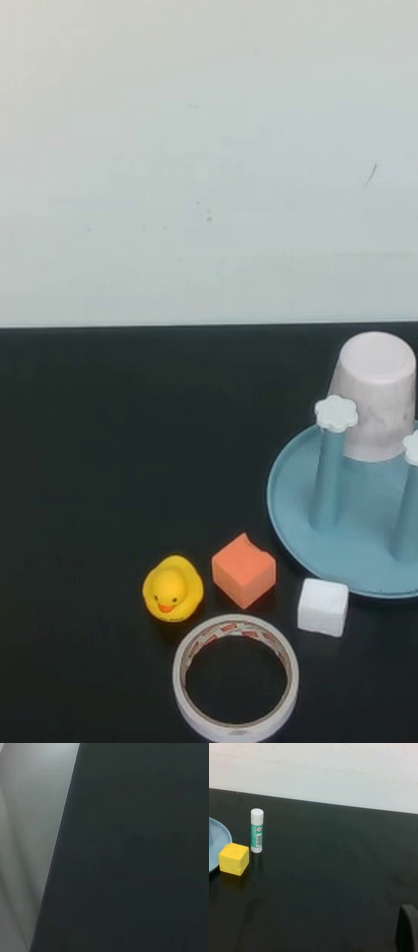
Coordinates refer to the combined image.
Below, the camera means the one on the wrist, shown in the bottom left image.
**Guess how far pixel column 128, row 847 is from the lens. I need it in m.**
Pixel column 128, row 847 sits about 0.481 meters away.

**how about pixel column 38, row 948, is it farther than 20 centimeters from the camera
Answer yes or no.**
yes

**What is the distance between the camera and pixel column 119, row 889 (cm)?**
Close to 44.2 centimeters.

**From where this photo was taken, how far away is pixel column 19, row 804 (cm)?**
Depth: 74.1 centimeters.

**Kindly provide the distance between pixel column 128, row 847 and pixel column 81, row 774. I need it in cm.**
Looks like 14.4 centimeters.

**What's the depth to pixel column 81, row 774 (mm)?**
586 millimeters, roughly.

